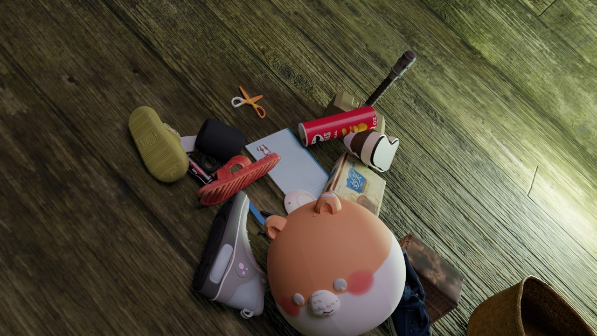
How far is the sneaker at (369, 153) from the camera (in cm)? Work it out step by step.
Edge pixels: (344, 136), (394, 156)
Real size across the line of sight ≈ 16.0 cm
Apparent size = √((394 - 344)² + (156 - 136)²) = 54 px
Focal length ≈ 430 px
Depth = focal length × real size / apparent size = 430 × 16.0 / 54 = 127.4 cm
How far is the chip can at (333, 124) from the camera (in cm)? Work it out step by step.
Edge pixels: (299, 136), (377, 116)
Real size across the line of sight ≈ 23.3 cm
Apparent size = √((377 - 299)² + (136 - 116)²) = 81 px
Depth = focal length × real size / apparent size = 430 × 23.3 / 81 = 123.7 cm
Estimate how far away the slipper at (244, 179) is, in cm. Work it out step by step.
Edge pixels: (198, 201), (274, 152)
Real size across the line of sight ≈ 20.7 cm
Apparent size = √((274 - 198)² + (201 - 152)²) = 90 px
Depth = focal length × real size / apparent size = 430 × 20.7 / 90 = 98.9 cm
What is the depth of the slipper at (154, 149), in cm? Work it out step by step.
Edge pixels: (141, 106), (175, 181)
Real size across the line of sight ≈ 18.4 cm
Apparent size = √((175 - 141)² + (181 - 106)²) = 82 px
Depth = focal length × real size / apparent size = 430 × 18.4 / 82 = 96.5 cm
